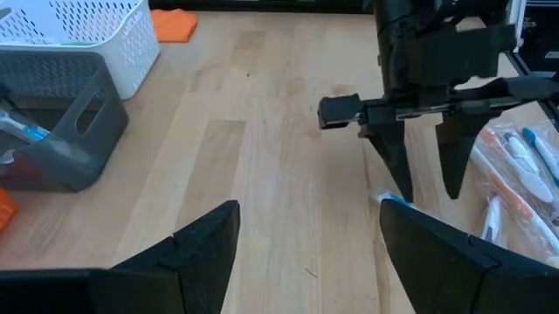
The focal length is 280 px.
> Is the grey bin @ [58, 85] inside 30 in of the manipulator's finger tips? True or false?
true
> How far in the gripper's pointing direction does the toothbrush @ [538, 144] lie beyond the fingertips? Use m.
0.200 m
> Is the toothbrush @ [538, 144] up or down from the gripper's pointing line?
down
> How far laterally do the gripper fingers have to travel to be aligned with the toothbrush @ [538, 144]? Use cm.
27.2 cm right
